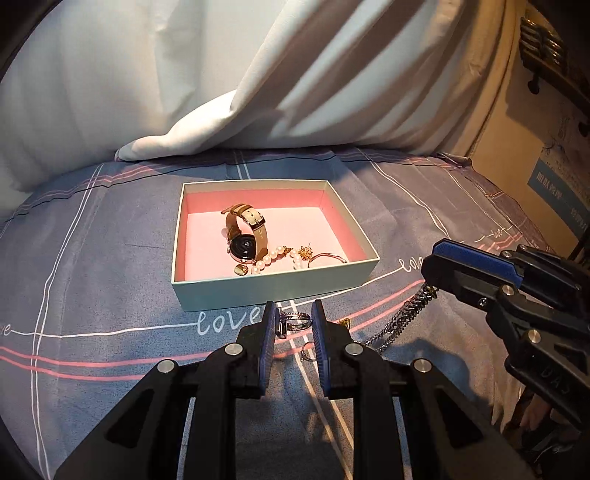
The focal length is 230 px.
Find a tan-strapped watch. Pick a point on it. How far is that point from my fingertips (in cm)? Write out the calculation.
Where the fingertips would meet: at (294, 307), depth ≈ 13.1 cm
Tan-strapped watch: at (246, 249), depth ≈ 24.7 cm
Forward = object depth - fingertip depth = 24.7 - 13.1 = 11.6 cm
Right of the fingertips ≈ -5.3 cm
Down from the fingertips ≈ -3.4 cm
Total distance = √(forward² + right² + down²) = √(11.6² + (-5.3)² + (-3.4)²) = 13.2 cm
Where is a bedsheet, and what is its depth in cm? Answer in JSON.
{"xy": [111, 276], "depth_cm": 19.0}
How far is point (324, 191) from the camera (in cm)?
31.6
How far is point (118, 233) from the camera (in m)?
0.232
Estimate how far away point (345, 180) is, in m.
0.394
